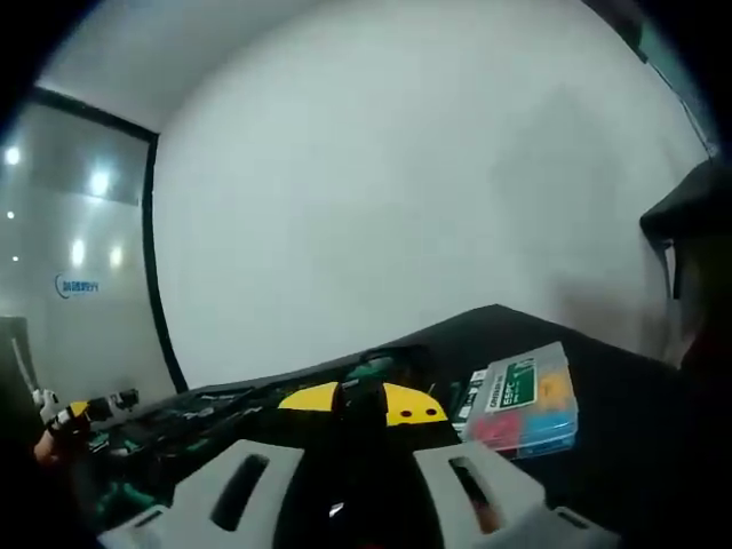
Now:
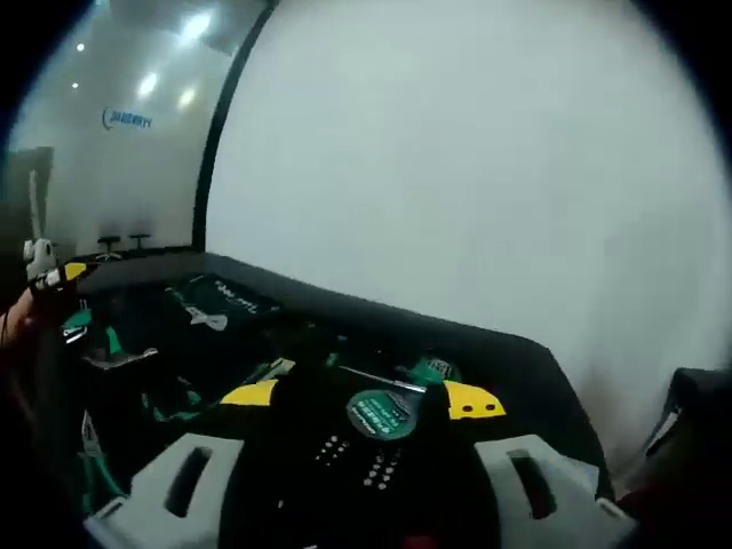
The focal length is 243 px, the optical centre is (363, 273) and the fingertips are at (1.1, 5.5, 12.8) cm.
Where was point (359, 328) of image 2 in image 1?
[315, 375]
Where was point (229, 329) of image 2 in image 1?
[216, 412]
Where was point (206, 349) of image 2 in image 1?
[201, 425]
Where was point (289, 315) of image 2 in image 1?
[260, 390]
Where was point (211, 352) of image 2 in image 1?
[205, 426]
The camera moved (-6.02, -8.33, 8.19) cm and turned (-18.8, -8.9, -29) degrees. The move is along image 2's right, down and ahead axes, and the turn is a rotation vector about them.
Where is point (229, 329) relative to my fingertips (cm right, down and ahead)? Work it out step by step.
Same point in image 1: (216, 412)
Lens distortion: too large to triangulate
Estimated depth ≈ 27.2 cm
Right of the camera ≈ -17.2 cm
Down from the camera ≈ 7.3 cm
Offset = (right, down, depth) - fingertips = (-17.2, 7.3, 27.2) - (1.1, 5.5, 12.8) = (-18.3, 1.8, 14.4) cm
Between the fingers? no
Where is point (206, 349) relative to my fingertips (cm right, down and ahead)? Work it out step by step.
Same point in image 1: (201, 425)
Lens distortion: too large to triangulate
Estimated depth ≈ 21.8 cm
Right of the camera ≈ -17.3 cm
Down from the camera ≈ 8.4 cm
Offset = (right, down, depth) - fingertips = (-17.3, 8.4, 21.8) - (1.1, 5.5, 12.8) = (-18.4, 2.9, 9.0) cm
Between the fingers? no
